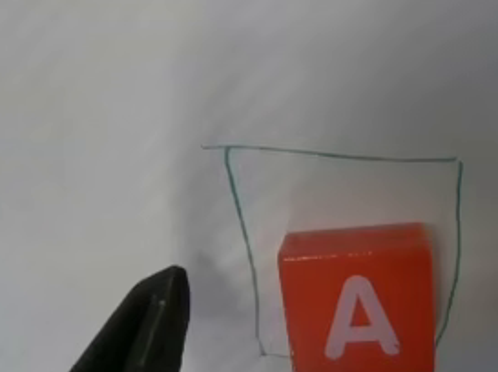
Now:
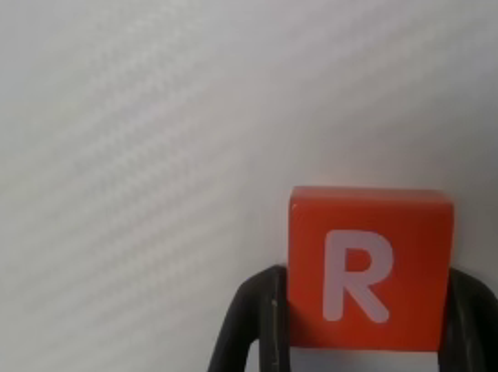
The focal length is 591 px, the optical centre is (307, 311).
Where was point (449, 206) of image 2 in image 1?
moved
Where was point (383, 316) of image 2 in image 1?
moved
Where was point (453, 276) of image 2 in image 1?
on the gripper
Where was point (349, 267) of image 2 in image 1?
moved
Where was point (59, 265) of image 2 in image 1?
out of view
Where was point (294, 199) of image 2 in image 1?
moved
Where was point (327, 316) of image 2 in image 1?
moved
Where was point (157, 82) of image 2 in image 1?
out of view
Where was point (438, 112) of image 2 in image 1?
out of view
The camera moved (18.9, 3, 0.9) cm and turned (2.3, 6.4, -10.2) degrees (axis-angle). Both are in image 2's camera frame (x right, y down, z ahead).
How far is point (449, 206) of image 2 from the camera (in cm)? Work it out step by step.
Same point in image 1: it moved, so can't triangulate
Depth by eye ≈ 10.4 cm
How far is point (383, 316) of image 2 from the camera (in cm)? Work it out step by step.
Same point in image 1: it moved, so can't triangulate
Depth by eye ≈ 11.2 cm
